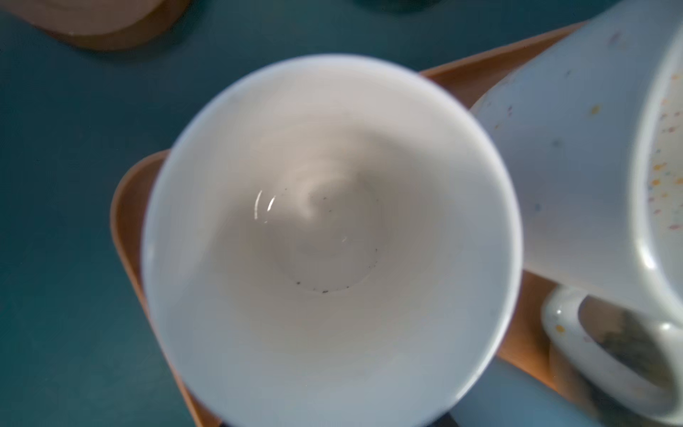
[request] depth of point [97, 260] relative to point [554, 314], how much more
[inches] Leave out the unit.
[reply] 0.9
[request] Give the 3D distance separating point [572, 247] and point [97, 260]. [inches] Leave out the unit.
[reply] 8.2
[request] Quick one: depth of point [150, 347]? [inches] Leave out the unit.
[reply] 5.7
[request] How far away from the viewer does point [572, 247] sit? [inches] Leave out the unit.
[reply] 2.5
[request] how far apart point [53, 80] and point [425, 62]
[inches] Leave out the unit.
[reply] 7.5
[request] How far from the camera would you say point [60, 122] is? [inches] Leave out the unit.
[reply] 4.8
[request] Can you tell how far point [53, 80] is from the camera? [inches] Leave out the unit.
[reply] 4.7
